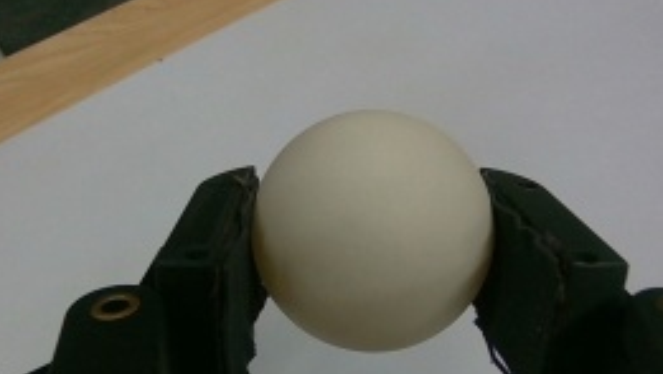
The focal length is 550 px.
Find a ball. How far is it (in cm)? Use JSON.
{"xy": [372, 227], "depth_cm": 7.1}
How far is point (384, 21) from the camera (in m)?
0.352
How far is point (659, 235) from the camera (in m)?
0.254
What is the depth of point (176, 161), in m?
0.288
